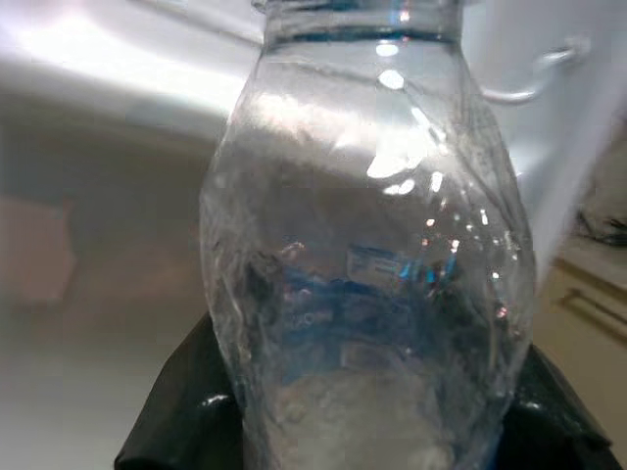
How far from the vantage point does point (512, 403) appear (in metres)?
0.065

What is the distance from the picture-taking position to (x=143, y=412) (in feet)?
0.195

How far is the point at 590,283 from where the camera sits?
33.78 inches

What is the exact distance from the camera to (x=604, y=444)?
60 millimetres

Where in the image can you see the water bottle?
(372, 295)
